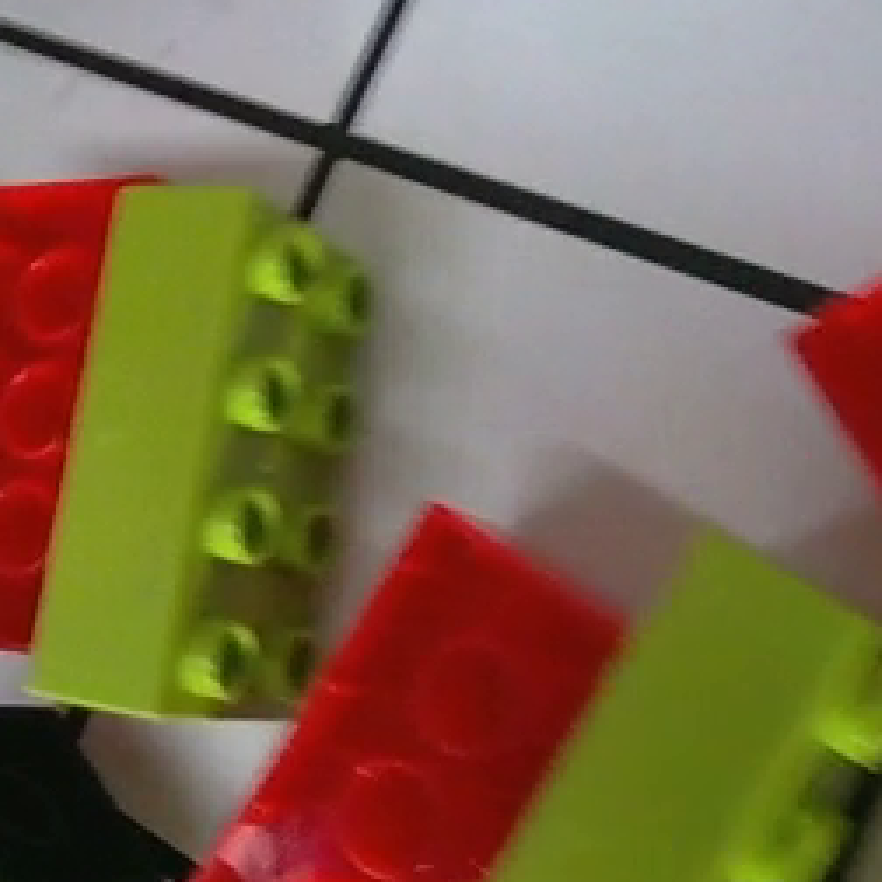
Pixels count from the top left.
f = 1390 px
1. If the lime green lego seen at x=218, y=418 were nudged away from the picture's centre line, which way would it travel, right or left?
left
2. To back away from the lime green lego seen at x=218, y=418, should the gripper move toward the left or right side of the image?
right
